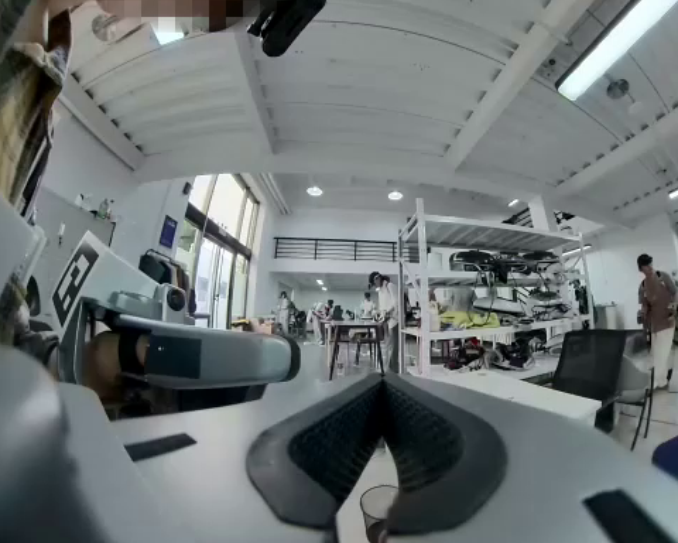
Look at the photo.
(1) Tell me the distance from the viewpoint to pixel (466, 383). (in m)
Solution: 0.952
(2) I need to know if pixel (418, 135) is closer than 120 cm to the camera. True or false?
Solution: false
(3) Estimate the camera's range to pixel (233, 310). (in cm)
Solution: 602.0
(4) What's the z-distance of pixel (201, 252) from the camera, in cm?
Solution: 456.4
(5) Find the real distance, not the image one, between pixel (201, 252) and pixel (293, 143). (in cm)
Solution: 365.5
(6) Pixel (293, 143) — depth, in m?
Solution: 2.157
